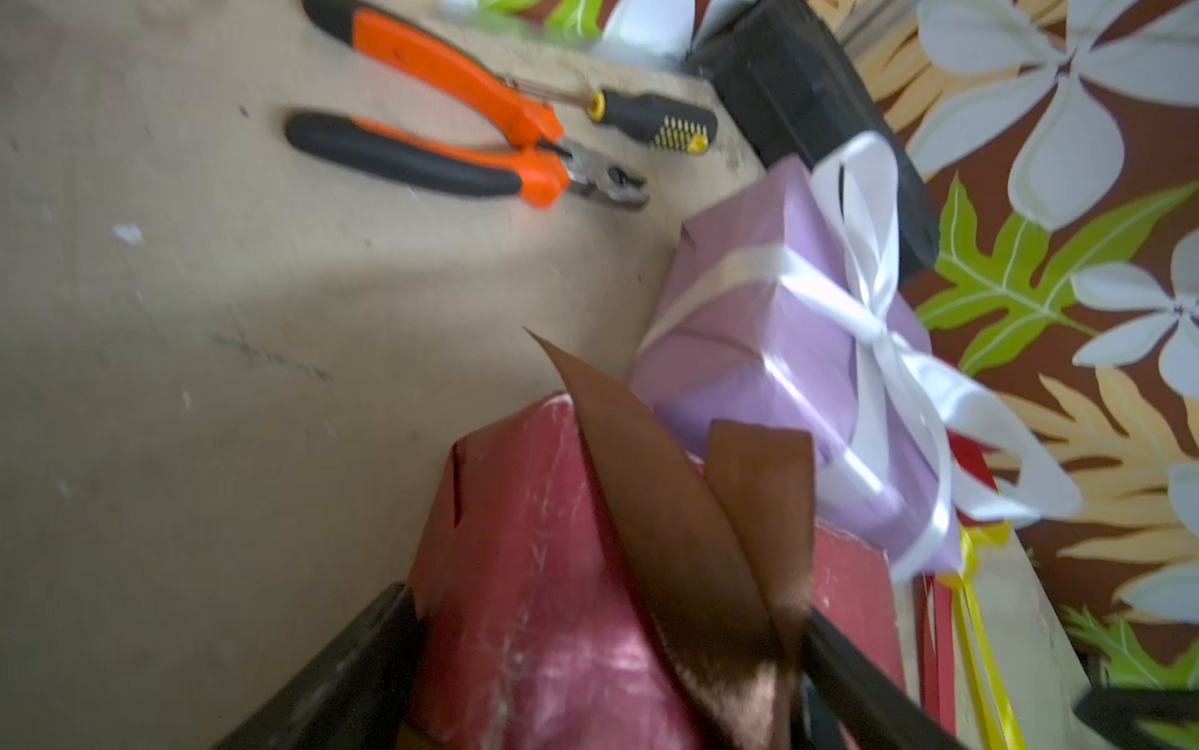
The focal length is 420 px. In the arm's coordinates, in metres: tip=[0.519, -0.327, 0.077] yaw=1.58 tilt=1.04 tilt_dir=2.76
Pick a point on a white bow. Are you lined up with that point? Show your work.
White bow: at (938, 399)
Where the gripper would land if it went straight down: (596, 609)
Gap right in the picture: about 0.143 m
Gap up in the picture: about 0.068 m
Picture right, in the arm's axes = (cos(yaw), sin(yaw)) = (cos(1.58), sin(1.58)) = (-0.009, 1.000)
Picture up, in the arm's axes = (-sin(yaw), cos(yaw)) = (-1.000, -0.009)
Move = gap right * picture right + gap up * picture up = 0.143 * (-0.009, 1.000) + 0.068 * (-1.000, -0.009) = (-0.069, 0.142) m
Target = tip + move = (0.519, -0.327) + (-0.069, 0.142) = (0.450, -0.185) m
Length of the move = sqrt((-0.069)^2 + 0.142^2) = 0.158 m
Lined up (within 0.02 m)? 0.158 >= 0.02, so no
